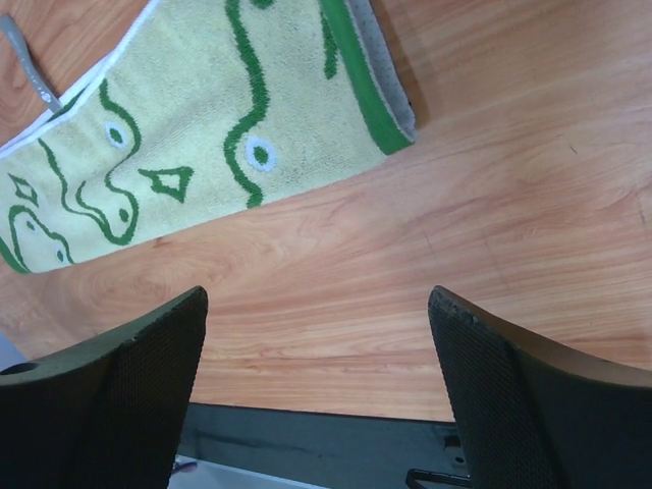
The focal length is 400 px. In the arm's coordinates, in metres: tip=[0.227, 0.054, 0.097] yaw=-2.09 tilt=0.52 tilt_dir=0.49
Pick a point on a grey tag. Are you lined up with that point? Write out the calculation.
Grey tag: pixel (46, 91)
Where the gripper would land: (388, 201)
Offset right in the image ≈ -0.253 m
Offset up in the image ≈ 0.036 m
Image right, in the arm's axes = (cos(yaw), sin(yaw)) = (cos(-2.09), sin(-2.09)) = (-0.496, -0.868)
Image up, in the arm's axes = (-sin(yaw), cos(yaw)) = (0.868, -0.496)
Move = offset right * image right + offset up * image up = -0.253 * (-0.496, -0.868) + 0.036 * (0.868, -0.496) = (0.157, 0.202) m
New position = tip + move = (0.227, 0.054) + (0.157, 0.202) = (0.384, 0.256) m
Distance to move = sqrt(0.157^2 + 0.202^2) = 0.256 m
Lined up (within 0.02 m)? 0.256 >= 0.02, so no
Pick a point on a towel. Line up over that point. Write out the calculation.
Towel: pixel (225, 107)
Where the gripper would land: (388, 201)
Offset right in the image ≈ -0.092 m
Offset up in the image ≈ 0.042 m
Image right, in the arm's axes = (cos(yaw), sin(yaw)) = (cos(-2.09), sin(-2.09)) = (-0.496, -0.868)
Image up, in the arm's axes = (-sin(yaw), cos(yaw)) = (0.868, -0.496)
Move = offset right * image right + offset up * image up = -0.092 * (-0.496, -0.868) + 0.042 * (0.868, -0.496) = (0.082, 0.059) m
New position = tip + move = (0.227, 0.054) + (0.082, 0.059) = (0.309, 0.113) m
Distance to move = sqrt(0.082^2 + 0.059^2) = 0.101 m
Already lined up (within 0.02 m)? 0.101 >= 0.02, so no
